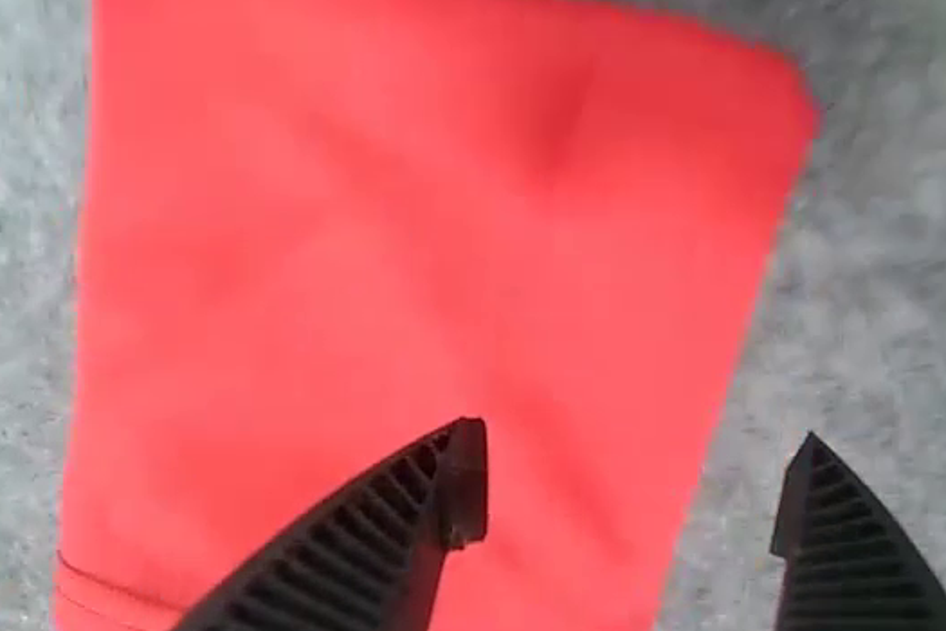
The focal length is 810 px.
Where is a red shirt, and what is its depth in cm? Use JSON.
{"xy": [399, 240], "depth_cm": 19.2}
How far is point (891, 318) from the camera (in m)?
0.18
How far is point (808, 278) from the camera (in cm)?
18.0
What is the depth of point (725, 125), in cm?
17.4
